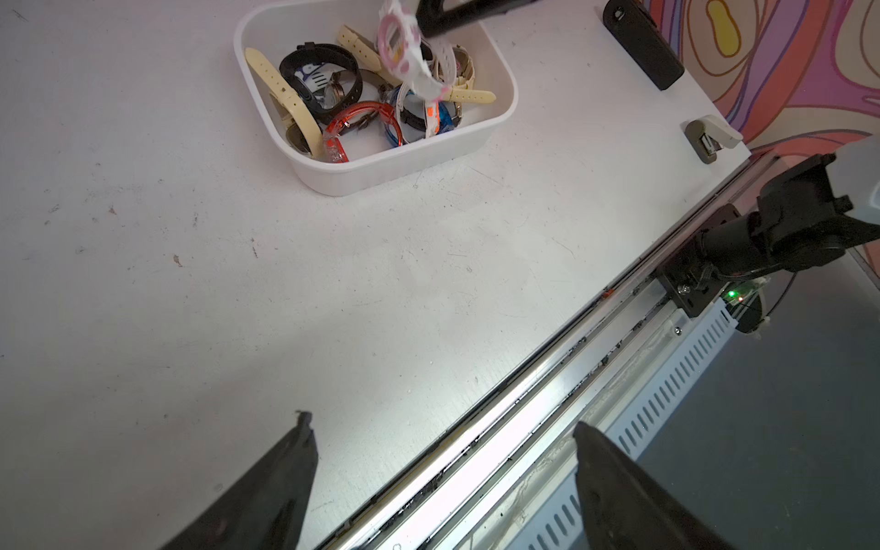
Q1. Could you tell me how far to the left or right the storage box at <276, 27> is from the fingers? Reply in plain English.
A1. About 146 millimeters left.

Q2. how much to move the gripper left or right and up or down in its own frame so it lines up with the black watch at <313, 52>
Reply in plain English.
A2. Move 122 millimeters left and 130 millimeters up.

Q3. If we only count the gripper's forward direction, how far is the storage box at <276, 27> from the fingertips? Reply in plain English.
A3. Approximately 274 millimeters.

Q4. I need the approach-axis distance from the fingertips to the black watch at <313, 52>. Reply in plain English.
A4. That'd be 289 millimeters.

